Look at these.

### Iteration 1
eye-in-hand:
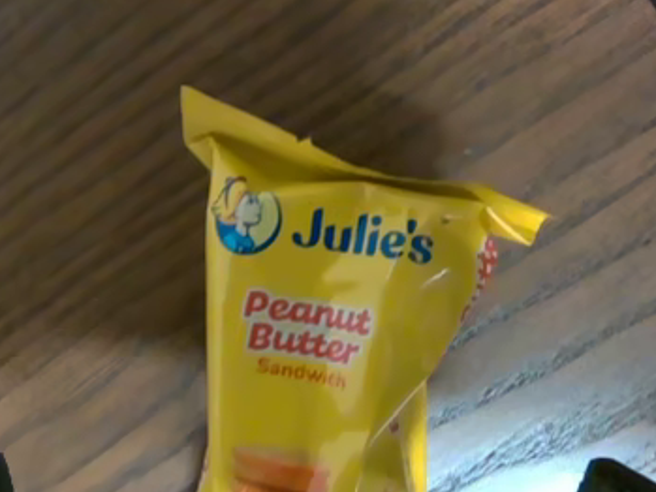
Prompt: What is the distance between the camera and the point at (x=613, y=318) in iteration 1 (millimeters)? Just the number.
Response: 131


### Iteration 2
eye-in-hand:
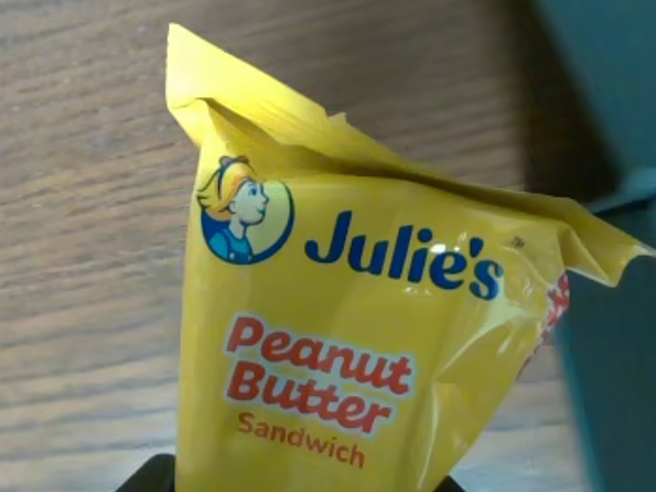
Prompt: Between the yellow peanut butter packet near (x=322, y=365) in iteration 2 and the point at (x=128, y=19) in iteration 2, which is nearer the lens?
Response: yellow peanut butter packet near (x=322, y=365) in iteration 2

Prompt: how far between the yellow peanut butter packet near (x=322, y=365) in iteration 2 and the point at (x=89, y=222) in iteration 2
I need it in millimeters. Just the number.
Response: 163

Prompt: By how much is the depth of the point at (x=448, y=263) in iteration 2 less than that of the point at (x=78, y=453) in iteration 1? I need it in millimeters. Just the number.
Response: 60

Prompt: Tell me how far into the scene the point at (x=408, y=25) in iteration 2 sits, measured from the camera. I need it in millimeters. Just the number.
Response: 207

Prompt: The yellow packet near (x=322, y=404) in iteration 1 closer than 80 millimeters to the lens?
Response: no

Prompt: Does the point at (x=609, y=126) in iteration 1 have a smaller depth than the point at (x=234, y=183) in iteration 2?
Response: no

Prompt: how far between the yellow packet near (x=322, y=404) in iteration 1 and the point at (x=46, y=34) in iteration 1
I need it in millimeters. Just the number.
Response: 95

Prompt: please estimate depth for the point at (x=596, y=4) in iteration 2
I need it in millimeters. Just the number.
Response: 145

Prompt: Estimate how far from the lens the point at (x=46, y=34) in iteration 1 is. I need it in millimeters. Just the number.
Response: 126

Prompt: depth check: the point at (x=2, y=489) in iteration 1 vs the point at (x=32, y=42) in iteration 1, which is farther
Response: point at (x=32, y=42) in iteration 1

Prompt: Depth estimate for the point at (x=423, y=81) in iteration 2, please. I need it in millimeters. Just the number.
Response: 206

